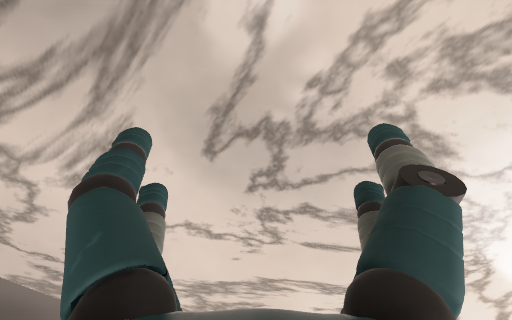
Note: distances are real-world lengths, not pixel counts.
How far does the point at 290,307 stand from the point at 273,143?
26.1cm

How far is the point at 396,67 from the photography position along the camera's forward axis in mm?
148

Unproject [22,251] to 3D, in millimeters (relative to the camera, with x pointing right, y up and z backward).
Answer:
(-274, -108, -256)

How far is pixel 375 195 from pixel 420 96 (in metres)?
0.092

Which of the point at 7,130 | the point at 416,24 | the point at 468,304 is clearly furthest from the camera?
the point at 468,304

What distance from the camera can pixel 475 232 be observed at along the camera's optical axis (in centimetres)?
22.7

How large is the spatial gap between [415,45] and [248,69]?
0.110 m

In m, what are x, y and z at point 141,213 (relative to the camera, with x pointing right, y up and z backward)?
(-0.034, -0.016, -0.065)

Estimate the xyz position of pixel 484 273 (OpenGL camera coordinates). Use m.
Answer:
(0.275, -0.136, -0.261)

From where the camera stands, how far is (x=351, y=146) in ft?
0.586

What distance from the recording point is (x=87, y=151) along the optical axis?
7.30 inches

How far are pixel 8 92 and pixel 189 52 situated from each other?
0.464 feet

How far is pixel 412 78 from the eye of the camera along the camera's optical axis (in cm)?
15.1

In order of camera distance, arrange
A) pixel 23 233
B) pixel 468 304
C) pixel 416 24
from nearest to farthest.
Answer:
1. pixel 416 24
2. pixel 23 233
3. pixel 468 304

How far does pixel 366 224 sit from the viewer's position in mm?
105

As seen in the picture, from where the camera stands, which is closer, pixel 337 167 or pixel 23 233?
pixel 337 167

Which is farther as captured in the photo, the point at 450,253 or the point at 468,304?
the point at 468,304

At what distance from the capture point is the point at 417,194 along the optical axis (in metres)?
0.061

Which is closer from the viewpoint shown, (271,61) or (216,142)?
(271,61)

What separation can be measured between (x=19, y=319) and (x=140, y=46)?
69.9 cm

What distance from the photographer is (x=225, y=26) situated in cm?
13.8

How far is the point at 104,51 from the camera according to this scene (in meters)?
0.146

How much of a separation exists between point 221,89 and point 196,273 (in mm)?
230
